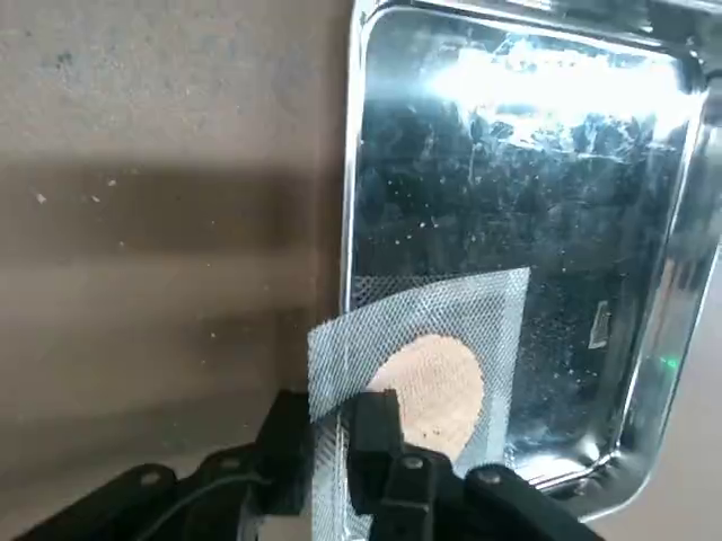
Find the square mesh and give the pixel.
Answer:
(464, 311)

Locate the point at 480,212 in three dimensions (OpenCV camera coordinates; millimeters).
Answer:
(50, -27, 189)

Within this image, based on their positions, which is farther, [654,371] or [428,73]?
[654,371]

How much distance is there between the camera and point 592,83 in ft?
0.625

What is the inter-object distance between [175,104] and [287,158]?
38mm

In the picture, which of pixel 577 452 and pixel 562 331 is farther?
pixel 577 452

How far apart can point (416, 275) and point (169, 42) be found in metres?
0.120

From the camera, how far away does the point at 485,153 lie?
0.595 ft

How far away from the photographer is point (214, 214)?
14.9cm

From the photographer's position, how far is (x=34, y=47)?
0.120 metres

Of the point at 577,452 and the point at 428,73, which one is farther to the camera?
the point at 577,452

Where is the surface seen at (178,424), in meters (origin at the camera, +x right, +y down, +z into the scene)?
(-0.071, 0.057, 0.165)

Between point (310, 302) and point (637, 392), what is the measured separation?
8.38 inches

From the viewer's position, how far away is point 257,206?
0.154 meters

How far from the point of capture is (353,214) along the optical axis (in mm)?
163

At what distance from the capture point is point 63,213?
13.3 cm

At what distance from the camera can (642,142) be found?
0.211m

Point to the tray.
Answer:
(359, 169)

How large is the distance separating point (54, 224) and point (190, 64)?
0.212 feet
